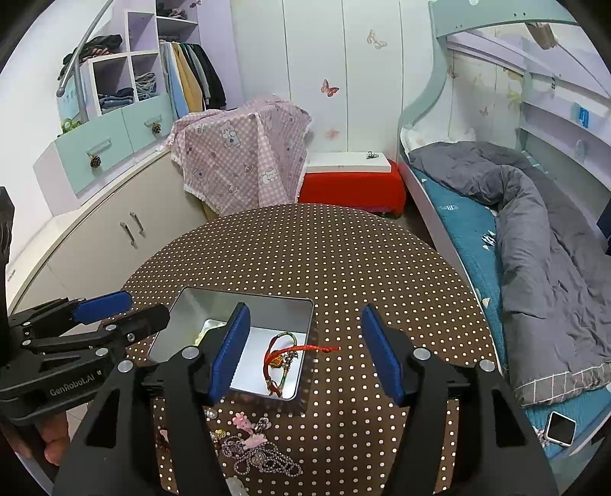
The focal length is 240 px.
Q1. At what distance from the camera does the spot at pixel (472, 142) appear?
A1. Depth: 1141 mm.

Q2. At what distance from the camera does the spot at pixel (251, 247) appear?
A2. I'd estimate 376 mm.

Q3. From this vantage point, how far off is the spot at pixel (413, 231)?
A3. That's 1458 mm.

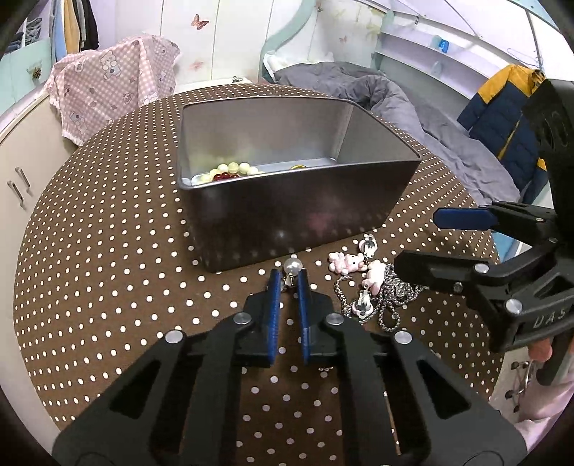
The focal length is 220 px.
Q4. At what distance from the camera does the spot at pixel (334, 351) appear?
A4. Depth: 66 mm.

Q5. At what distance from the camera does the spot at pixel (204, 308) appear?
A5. I'd estimate 112 mm.

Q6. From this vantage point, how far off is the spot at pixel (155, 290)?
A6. That's 112 mm.

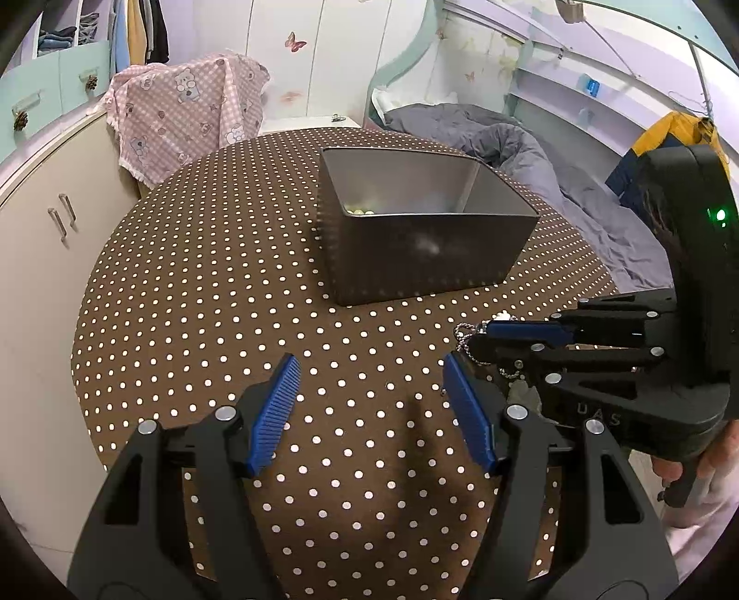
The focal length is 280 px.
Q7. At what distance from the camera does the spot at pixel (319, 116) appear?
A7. Depth: 1514 mm.

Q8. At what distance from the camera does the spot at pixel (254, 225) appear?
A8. I'd estimate 224 mm.

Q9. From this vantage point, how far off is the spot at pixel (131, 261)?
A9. That's 174 mm.

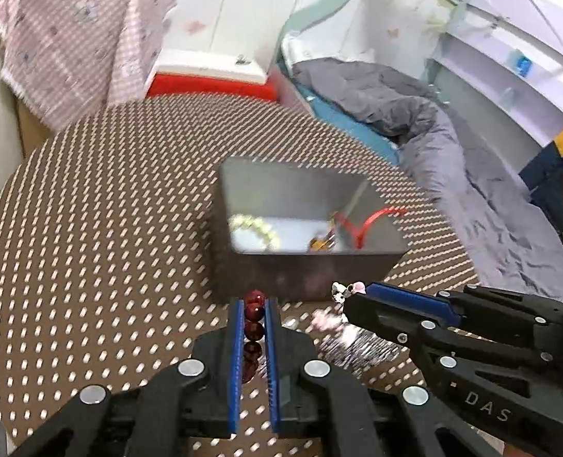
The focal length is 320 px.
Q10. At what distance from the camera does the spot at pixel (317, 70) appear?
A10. Depth: 1437 mm.

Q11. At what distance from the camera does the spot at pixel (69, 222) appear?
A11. I'd estimate 230 mm.

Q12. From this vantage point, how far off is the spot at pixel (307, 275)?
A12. That's 224 mm.

